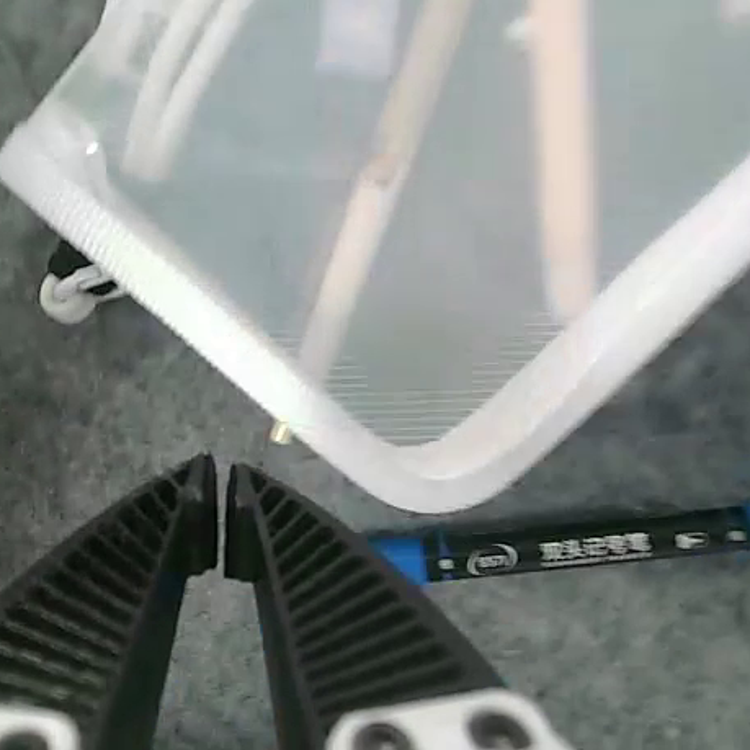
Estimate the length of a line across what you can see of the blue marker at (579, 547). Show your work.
Actual size ≈ 1.1 cm
Opposite edges: (577, 521), (581, 566)
Size in the image = sqrt((581 - 577)^2 + (566 - 521)^2) = 45 px
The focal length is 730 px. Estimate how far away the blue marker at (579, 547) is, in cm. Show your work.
Depth = focal length * actual size / size in the image = 730 * 1.1 / 45 = 17.8 cm
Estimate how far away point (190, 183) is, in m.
0.184
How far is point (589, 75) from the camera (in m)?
0.170
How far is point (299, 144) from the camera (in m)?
0.178
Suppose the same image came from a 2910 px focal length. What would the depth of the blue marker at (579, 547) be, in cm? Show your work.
Depth = focal length * actual size / size in the image = 2910 * 1.1 / 45 = 71.1 cm
